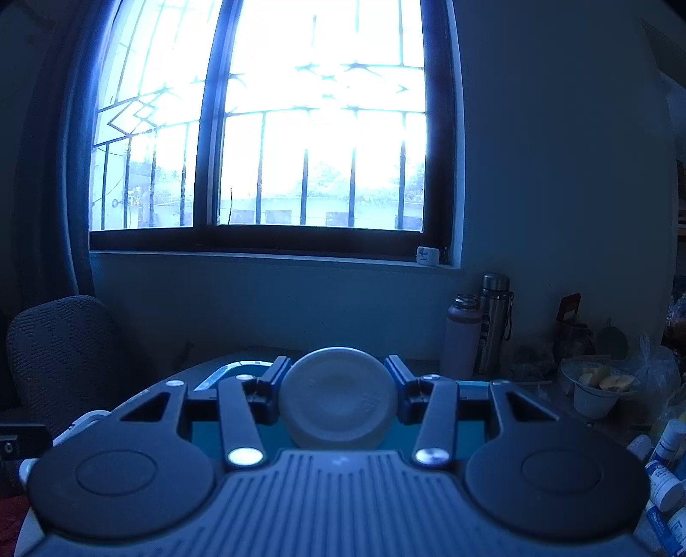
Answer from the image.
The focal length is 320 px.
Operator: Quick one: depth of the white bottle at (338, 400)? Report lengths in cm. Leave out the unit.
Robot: 10.3
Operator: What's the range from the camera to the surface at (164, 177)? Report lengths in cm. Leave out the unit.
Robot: 88.5
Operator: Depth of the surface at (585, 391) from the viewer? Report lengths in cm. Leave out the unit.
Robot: 43.2
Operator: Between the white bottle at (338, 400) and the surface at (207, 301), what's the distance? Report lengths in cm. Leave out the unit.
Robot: 76.0
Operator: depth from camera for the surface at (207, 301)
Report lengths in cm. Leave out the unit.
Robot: 77.5
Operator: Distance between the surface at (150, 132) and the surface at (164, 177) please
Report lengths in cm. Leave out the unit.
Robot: 19.8
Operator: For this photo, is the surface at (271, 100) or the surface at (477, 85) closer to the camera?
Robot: surface at (477, 85)
